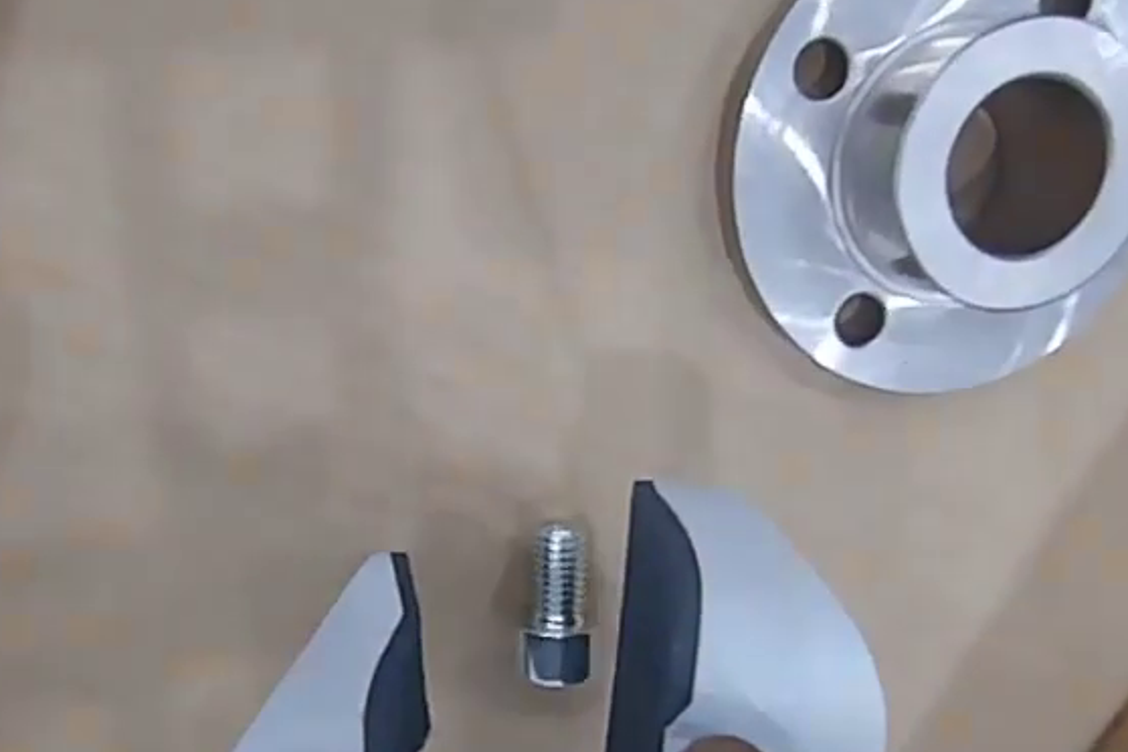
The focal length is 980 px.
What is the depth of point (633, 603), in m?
0.114
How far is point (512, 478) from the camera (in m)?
0.134
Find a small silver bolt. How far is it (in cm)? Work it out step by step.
Pixel: (554, 627)
Edges: (555, 522), (555, 688)
Apparent size = 688 − 522 = 166 px
True size ≈ 2.4 cm
Distance = focal length × true size ÷ apparent size = 980 × 2.4 ÷ 166 = 14.2 cm
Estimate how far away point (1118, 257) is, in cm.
12.4
